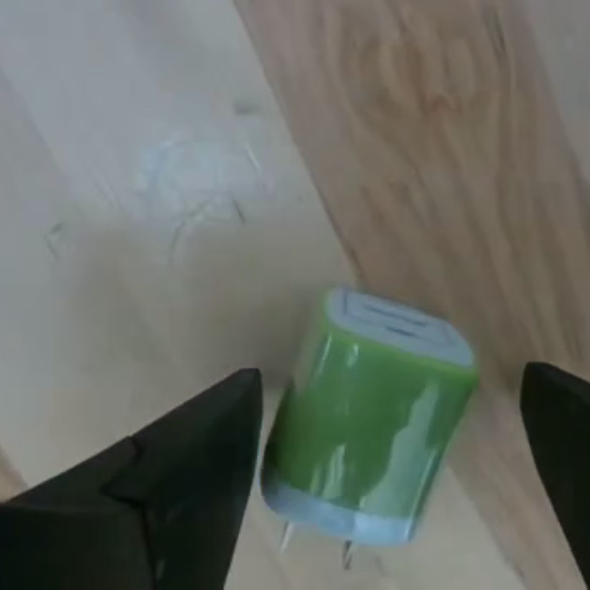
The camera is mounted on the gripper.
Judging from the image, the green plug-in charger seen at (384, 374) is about 0.040 metres long.
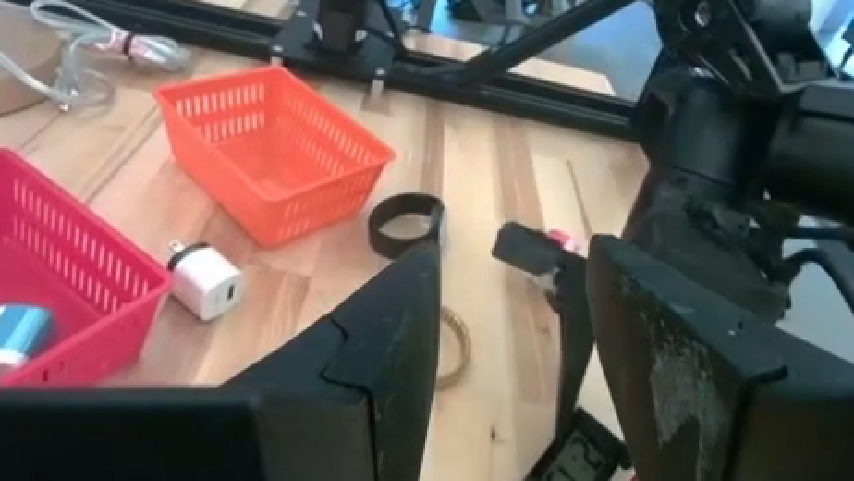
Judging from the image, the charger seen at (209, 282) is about 0.047 metres long.
